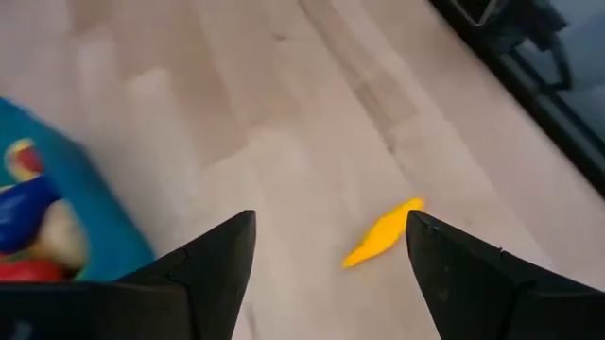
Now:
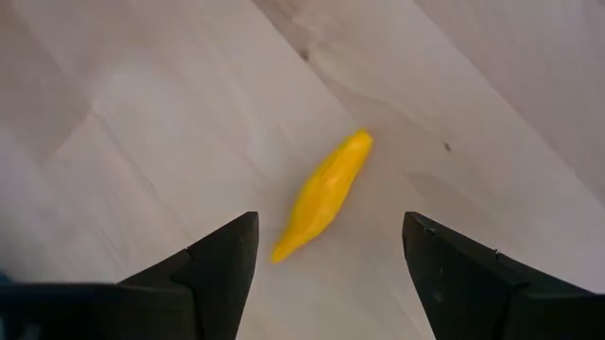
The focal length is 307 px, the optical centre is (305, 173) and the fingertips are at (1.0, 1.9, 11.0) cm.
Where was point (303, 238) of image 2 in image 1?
[367, 255]
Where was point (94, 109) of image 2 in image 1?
[248, 146]
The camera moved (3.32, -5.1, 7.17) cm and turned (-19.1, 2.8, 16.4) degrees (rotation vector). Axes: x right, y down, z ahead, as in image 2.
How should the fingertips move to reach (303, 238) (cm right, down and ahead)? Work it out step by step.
In image 1: (367, 255)
Lens distortion: small
Corrected for the turn = (367, 255) rotated by (19.1, -2.8, -16.4) degrees = (356, 134)
Parallax in y = 134 - 238 = -104 px
Pixels from centre = 134 - 173 = -39 px
Depth = (focal length * move down - pixels from centre * move ahead) / parallax = (307 * (-5.1) - (-39) * 7.17) / (-104) = (-1565.7 - (-279.63)) / (-104) = -1286.07 / (-104) = 12.4 cm
Right of the camera = (x - centre x) * depth / focal length = (303 - 305) * 12.4 / 307 = -0.1 cm
Down from the camera = (y - centre y) * depth / focal length = (238 - 173) * 12.4 / 307 = 2.6 cm
Offset = (right, down, depth) - fingertips = (-0.1, 2.6, 12.4) - (1.0, 1.9, 11.0) = (-1.1, 0.7, 1.4) cm
Would closing now pinch that exact spot? maybe
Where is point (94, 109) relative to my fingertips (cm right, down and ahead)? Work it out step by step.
In image 1: (248, 146)
Lens distortion: small
Corrected for the turn = (248, 146) rotated by (19.1, -2.8, -16.4) degrees = (206, 58)
Parallax in x = 206 - 94 = 112 px
Pixels from centre = 206 - 305 = -99 px
Depth = (focal length * move right - pixels from centre * move ahead) / parallax = (307 * 3.32 - (-99) * 7.17) / 112 = (1019.24 - (-709.83)) / 112 = 1729.07 / 112 = 15.4 cm
Right of the camera = (x - centre x) * depth / focal length = (94 - 305) * 15.4 / 307 = -10.6 cm
Down from the camera = (y - centre y) * depth / focal length = (109 - 173) * 15.4 / 307 = -3.2 cm
Offset = (right, down, depth) - fingertips = (-10.6, -3.2, 15.4) - (1.0, 1.9, 11.0) = (-11.6, -5.1, 4.4) cm
Would closing now pinch that exact spot? no
